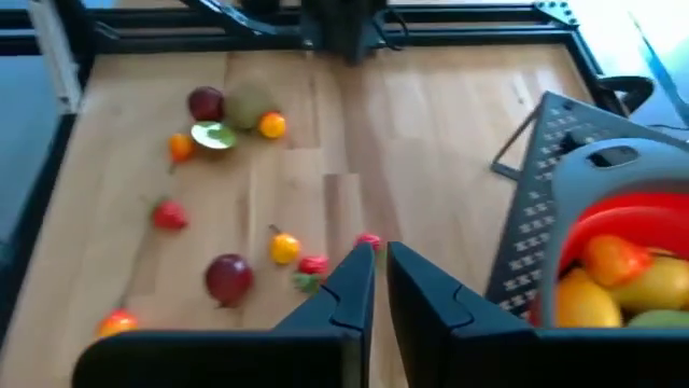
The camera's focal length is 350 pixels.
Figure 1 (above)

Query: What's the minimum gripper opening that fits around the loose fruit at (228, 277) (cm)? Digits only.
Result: 4.6
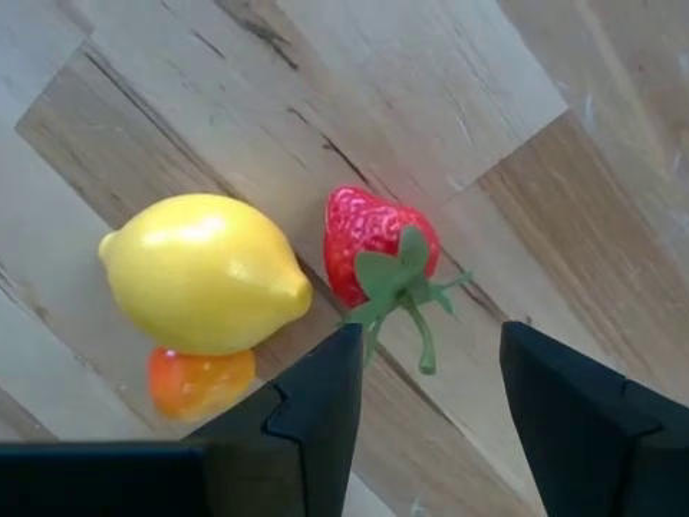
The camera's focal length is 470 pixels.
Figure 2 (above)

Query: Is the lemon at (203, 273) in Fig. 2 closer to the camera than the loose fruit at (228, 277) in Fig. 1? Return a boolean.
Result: true
